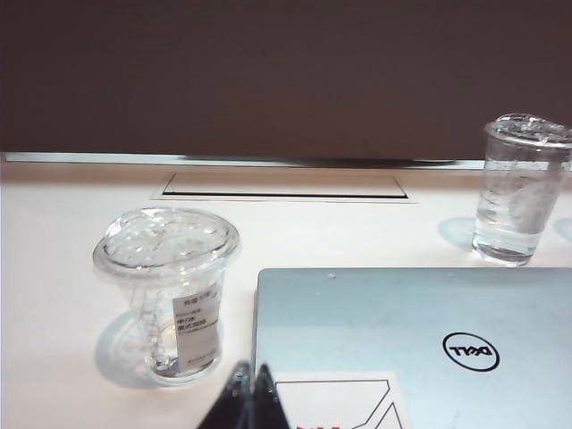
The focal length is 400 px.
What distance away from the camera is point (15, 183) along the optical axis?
62.9cm

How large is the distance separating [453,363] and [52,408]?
282 mm

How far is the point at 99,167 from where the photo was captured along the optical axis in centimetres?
70.3

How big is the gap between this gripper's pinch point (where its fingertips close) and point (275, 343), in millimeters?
222

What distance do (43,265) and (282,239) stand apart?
0.261 m

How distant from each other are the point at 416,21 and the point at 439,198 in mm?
276

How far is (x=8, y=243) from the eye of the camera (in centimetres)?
47.0

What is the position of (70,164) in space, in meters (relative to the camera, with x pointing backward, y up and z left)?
(-0.717, 0.091, 0.393)

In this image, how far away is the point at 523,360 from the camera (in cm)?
30.3

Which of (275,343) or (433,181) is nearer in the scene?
(275,343)

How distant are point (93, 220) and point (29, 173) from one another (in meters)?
0.234

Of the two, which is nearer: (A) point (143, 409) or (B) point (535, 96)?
(A) point (143, 409)

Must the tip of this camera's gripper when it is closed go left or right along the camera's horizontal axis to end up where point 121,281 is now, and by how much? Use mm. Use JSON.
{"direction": "left", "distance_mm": 92}

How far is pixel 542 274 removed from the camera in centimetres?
40.9

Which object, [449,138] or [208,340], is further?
[449,138]

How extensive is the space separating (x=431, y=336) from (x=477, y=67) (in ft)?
1.694

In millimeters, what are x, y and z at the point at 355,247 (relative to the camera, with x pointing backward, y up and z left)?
(-486, -38, -74)

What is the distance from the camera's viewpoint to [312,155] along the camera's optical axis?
0.730 metres

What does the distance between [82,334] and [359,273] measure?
25.1 centimetres

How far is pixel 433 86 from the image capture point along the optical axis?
0.677 meters

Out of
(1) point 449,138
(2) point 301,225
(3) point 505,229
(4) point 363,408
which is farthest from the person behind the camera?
(1) point 449,138

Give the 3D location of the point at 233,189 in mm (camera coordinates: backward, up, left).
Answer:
(-638, 42, 94)

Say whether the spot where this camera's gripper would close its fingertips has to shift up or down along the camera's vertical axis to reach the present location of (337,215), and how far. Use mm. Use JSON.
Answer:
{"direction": "up", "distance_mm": 38}

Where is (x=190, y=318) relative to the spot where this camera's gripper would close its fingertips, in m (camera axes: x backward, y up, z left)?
(-0.171, -0.030, 0.058)

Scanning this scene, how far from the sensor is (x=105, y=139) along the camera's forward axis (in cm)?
70.3

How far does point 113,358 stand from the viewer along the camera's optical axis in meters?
0.318

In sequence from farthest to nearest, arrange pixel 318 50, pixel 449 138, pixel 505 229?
pixel 449 138 → pixel 318 50 → pixel 505 229
